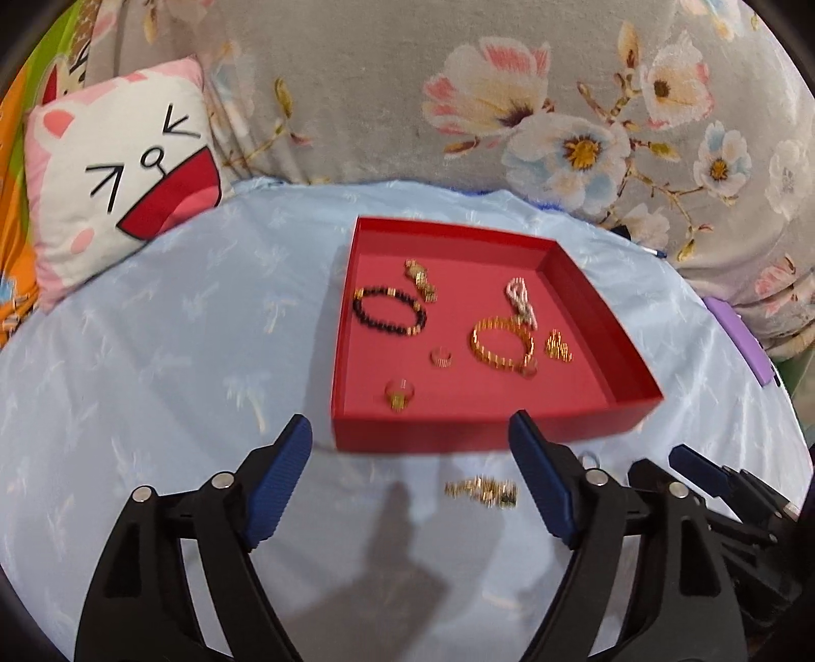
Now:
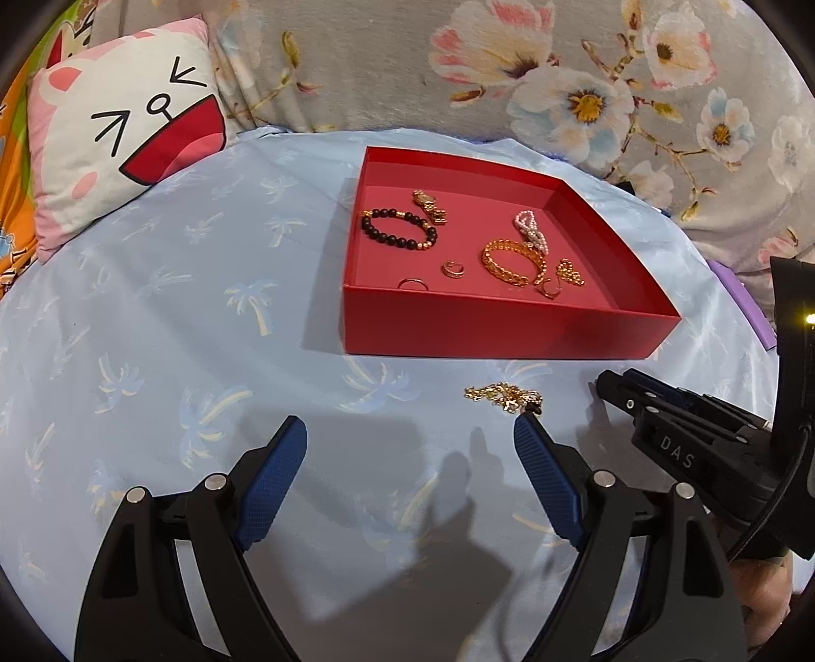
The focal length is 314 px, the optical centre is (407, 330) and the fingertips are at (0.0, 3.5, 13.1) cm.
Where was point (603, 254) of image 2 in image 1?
[593, 323]
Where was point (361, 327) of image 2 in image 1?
[352, 439]
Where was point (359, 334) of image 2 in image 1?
[348, 443]
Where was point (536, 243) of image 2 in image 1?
[525, 317]
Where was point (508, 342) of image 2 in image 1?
[488, 440]
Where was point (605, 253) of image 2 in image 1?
[595, 323]
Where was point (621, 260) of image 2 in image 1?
[610, 334]
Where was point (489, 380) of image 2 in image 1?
[468, 473]
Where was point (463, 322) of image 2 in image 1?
[443, 435]
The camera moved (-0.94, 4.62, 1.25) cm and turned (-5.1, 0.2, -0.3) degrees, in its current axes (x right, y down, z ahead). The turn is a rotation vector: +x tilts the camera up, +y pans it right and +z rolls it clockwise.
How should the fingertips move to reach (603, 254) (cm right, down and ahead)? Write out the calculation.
Match in image 1: (593, 323)
Lens distortion: too large to triangulate
Depth ≈ 26.2 cm
Right of the camera ≈ 19.4 cm
Down from the camera ≈ -7.5 cm
Offset = (right, down, depth) - fingertips = (19.4, -7.5, 26.2) - (0.0, 3.5, 13.1) = (19.4, -11.0, 13.1) cm
Is that point where the fingertips would close? no
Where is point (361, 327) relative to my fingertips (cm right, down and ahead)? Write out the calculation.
Match in image 1: (352, 439)
Lens distortion: too large to triangulate
Depth ≈ 15.5 cm
Right of the camera = (x - centre x) · depth / focal length = (361 - 407) · 15.5 / 314 = -2.3 cm
Down from the camera = (y - centre y) · depth / focal length = (327 - 330) · 15.5 / 314 = -0.1 cm
Offset = (right, down, depth) - fingertips = (-2.3, -0.1, 15.5) - (0.0, 3.5, 13.1) = (-2.3, -3.6, 2.4) cm
Is that point where the fingertips would close? no
